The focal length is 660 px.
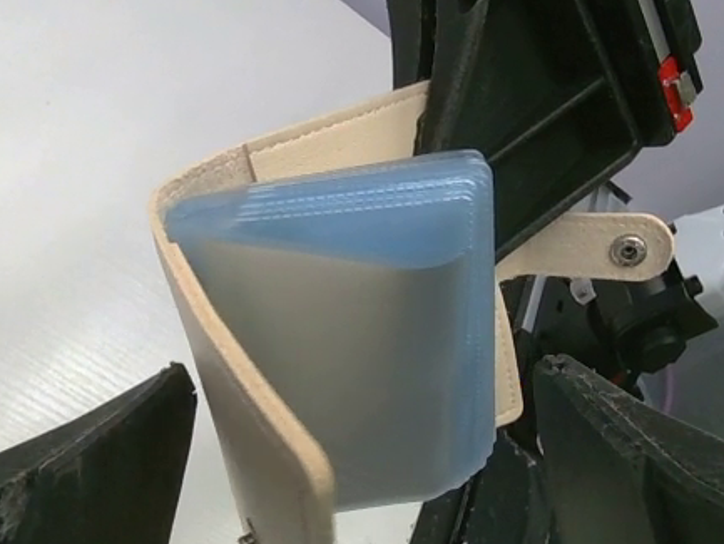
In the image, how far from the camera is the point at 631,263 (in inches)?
7.31

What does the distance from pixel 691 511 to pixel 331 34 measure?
65.5 cm

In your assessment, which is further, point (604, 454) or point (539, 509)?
point (539, 509)

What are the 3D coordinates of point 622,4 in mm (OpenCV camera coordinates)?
(63, -65, 157)

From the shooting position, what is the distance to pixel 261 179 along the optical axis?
0.146 meters

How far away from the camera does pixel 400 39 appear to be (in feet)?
0.581

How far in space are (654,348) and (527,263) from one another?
0.296 m

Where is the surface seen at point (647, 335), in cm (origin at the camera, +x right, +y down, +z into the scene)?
(19.9, 4.4, 44.5)

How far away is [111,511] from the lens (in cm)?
10.4

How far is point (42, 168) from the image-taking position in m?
0.423

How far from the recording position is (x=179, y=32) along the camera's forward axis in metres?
0.557

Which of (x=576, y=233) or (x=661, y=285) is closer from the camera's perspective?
(x=576, y=233)

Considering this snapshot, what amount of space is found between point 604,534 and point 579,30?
121 millimetres

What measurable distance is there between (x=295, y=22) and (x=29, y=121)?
296mm

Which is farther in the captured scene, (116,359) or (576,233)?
(116,359)

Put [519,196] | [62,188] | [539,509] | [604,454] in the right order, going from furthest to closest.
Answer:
1. [539,509]
2. [62,188]
3. [519,196]
4. [604,454]

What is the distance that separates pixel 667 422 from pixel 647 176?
714mm

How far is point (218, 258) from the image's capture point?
0.419ft

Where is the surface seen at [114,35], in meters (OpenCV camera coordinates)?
(-0.191, -0.183, 0.519)

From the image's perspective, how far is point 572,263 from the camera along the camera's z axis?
19.1cm

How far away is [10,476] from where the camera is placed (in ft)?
0.272

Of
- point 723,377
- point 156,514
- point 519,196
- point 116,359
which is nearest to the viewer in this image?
point 156,514

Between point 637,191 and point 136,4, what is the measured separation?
0.564m
